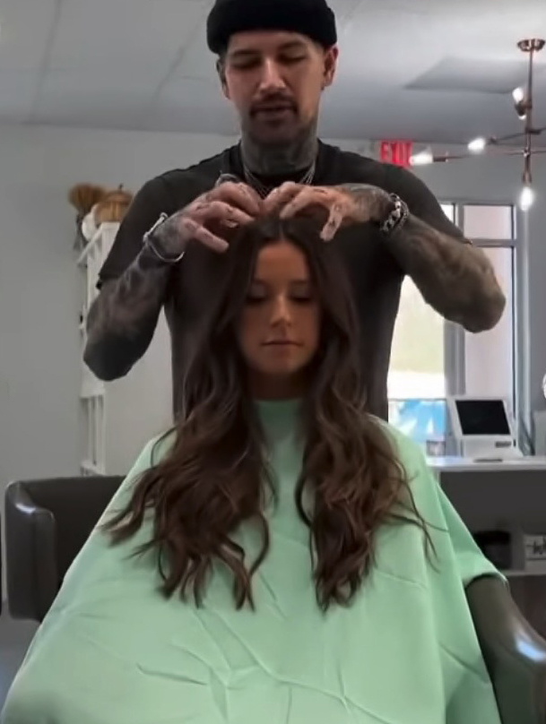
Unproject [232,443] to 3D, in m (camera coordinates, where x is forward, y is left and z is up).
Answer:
(1.32, 0.05, -0.11)

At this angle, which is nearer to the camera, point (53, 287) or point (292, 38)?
point (292, 38)

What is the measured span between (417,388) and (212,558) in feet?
14.8

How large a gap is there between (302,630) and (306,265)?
45cm

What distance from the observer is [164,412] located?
417 centimetres

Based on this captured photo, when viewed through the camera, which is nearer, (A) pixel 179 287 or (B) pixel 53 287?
(A) pixel 179 287

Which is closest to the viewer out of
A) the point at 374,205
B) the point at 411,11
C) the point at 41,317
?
the point at 374,205

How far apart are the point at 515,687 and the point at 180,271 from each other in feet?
2.28

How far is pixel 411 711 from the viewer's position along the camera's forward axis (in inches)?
42.8

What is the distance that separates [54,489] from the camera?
229 centimetres

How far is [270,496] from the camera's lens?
4.22 feet

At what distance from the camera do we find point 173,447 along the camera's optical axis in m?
1.33

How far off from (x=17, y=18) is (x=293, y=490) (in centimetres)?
296

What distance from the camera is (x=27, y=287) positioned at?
203 inches

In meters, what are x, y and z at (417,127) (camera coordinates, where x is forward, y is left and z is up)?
(5.28, -0.76, 1.23)

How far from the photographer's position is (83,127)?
5.21m

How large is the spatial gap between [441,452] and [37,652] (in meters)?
4.26

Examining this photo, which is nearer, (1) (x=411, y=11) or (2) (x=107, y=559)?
(2) (x=107, y=559)

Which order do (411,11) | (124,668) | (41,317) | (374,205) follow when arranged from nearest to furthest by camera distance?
(124,668) → (374,205) → (411,11) → (41,317)

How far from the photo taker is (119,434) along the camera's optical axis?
4.25 m

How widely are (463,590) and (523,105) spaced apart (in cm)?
313

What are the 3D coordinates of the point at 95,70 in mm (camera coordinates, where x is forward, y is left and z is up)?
(4277, 753, 1238)

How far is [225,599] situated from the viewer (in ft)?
3.89
